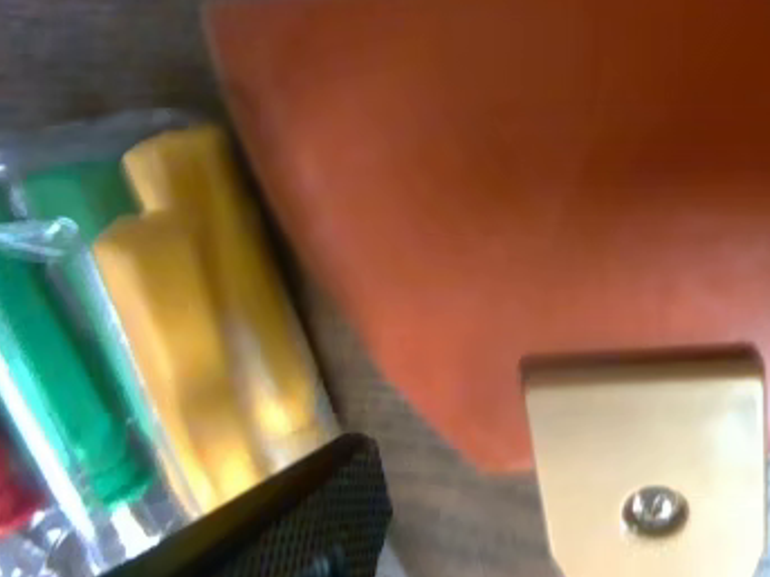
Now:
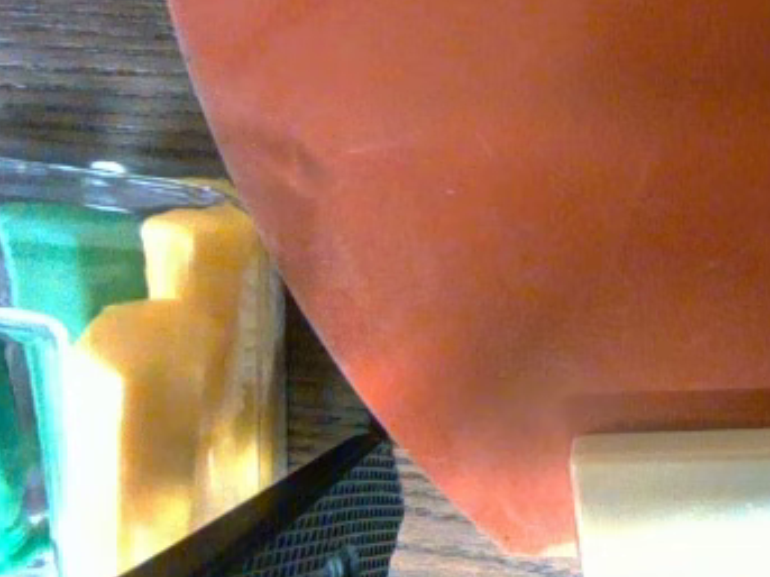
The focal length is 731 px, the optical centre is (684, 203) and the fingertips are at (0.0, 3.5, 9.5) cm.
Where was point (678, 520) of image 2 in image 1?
[610, 433]
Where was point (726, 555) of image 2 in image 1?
[650, 461]
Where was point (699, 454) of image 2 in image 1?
[623, 382]
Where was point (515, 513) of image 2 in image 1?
[485, 434]
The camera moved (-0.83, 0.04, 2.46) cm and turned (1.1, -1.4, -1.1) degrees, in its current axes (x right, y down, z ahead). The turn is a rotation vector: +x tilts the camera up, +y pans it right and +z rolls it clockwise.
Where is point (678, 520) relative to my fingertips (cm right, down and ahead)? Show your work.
In image 1: (610, 433)
Lens distortion: small
Without the rotation = (610, 433) rotated by (-1.1, 1.4, 1.1) degrees = (623, 447)
Disparity in y = 447 - 520 = -73 px
Pixels from centre = 447 - 203 = 244 px
Depth = (focal length * move down - pixels from centre * move ahead) / disparity = (731 * 0.04 - 244 * 2.46) / (-73) = (29.24 - 600.24) / (-73) = -571 / (-73) = 7.8 cm
Right of the camera = (x - centre x) * depth / focal length = (678 - 684) * 7.8 / 731 = -0.1 cm
Down from the camera = (y - centre y) * depth / focal length = (520 - 203) * 7.8 / 731 = 3.4 cm
From the fingertips = (right, down, depth) - fingertips = (-0.1, 3.4, 7.8) - (0.0, 3.5, 9.5) = (-0.1, -0.1, -1.7) cm
Between the fingers? yes
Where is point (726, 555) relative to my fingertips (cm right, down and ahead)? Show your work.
In image 1: (650, 461)
Lens distortion: small
Without the rotation = (650, 461) rotated by (-1.1, 1.4, 1.1) degrees = (663, 476)
Disparity in y = 476 - 555 = -79 px
Pixels from centre = 476 - 203 = 273 px
Depth = (focal length * move down - pixels from centre * move ahead) / disparity = (731 * 0.04 - 273 * 2.46) / (-79) = (29.24 - 671.58) / (-79) = -642.34 / (-79) = 8.1 cm
Right of the camera = (x - centre x) * depth / focal length = (726 - 684) * 8.1 / 731 = 0.5 cm
Down from the camera = (y - centre y) * depth / focal length = (555 - 203) * 8.1 / 731 = 3.9 cm
From the fingertips = (right, down, depth) - fingertips = (0.5, 3.9, 8.1) - (0.0, 3.5, 9.5) = (0.5, 0.4, -1.4) cm
Between the fingers? yes
